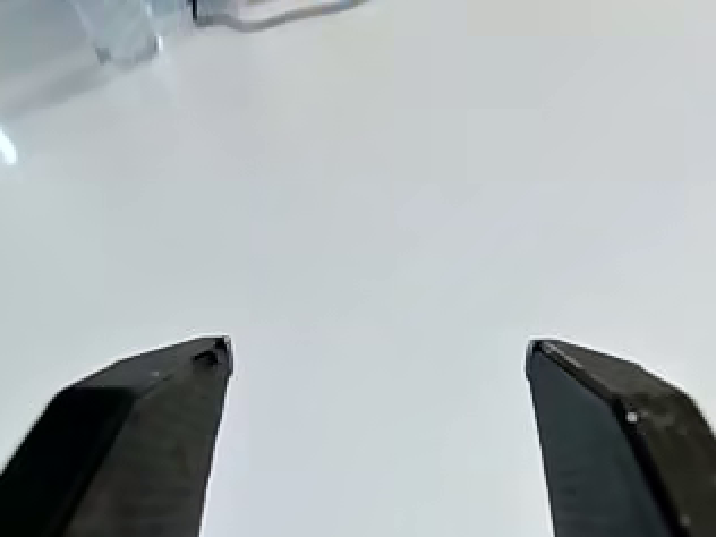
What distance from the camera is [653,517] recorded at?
0.058m

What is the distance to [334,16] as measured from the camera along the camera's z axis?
24.51 inches

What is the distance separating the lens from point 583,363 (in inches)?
3.29

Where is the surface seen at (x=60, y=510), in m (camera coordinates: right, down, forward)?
(-0.026, 0.021, 0.060)

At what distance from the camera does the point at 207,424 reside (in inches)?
3.66

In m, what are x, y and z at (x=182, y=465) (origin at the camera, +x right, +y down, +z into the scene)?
(-0.021, 0.024, 0.083)

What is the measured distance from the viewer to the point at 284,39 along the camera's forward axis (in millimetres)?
609

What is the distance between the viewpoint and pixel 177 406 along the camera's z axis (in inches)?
3.23

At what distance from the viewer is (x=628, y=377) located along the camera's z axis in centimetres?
7.6

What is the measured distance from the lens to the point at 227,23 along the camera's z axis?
679mm

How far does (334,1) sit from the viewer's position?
2.145ft
